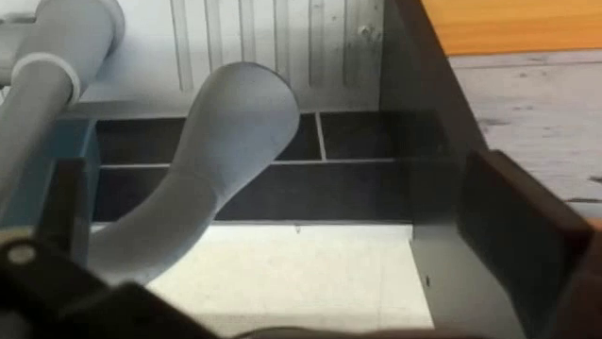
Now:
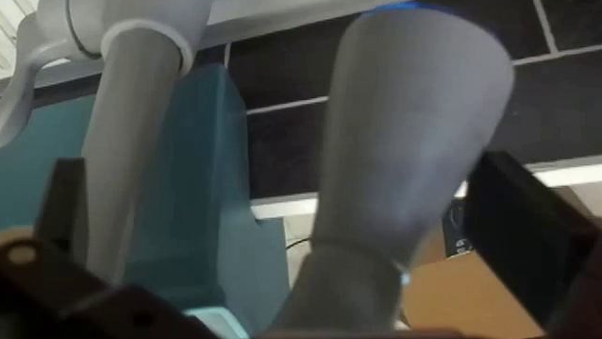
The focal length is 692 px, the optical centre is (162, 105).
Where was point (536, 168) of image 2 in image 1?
[299, 223]
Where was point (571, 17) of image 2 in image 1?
[338, 142]
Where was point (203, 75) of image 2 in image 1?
[73, 127]
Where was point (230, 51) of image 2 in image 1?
[96, 126]
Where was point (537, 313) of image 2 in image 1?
on the gripper
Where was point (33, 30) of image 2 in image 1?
out of view
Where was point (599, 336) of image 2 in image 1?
on the gripper
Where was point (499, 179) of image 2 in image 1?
on the gripper
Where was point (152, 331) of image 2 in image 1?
on the gripper
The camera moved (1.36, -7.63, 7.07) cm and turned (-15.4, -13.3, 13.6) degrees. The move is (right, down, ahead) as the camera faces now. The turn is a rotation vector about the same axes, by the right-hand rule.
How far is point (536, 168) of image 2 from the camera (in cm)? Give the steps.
Match in image 1: (299, 223)
Lens distortion: small
Corrected for the turn = (299, 223) rotated by (15.4, 13.3, -13.6) degrees = (480, -20)
Shift in y = -20 − 168 = -188 px
Pixels from centre = -20 − 105 = -125 px
Depth = (focal length × move down − pixels from centre × move ahead) ÷ shift = (692 × (-7.63) − (-125) × 7.07) ÷ (-188) = (-5279.96 − (-883.75)) ÷ (-188) = -4396.21 ÷ (-188) = 23.4 cm
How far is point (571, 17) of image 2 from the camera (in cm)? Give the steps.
Match in image 1: (338, 142)
Lens distortion: small
Corrected for the turn = (338, 142) rotated by (15.4, 13.3, -13.6) degrees = (512, -121)
Shift in y = -121 − 17 = -138 px
Pixels from centre = -121 − 105 = -226 px
Depth = (focal length × move down − pixels from centre × move ahead) ÷ shift = (692 × (-7.63) − (-226) × 7.07) ÷ (-138) = (-5279.96 − (-1597.82)) ÷ (-138) = -3682.14 ÷ (-138) = 26.7 cm
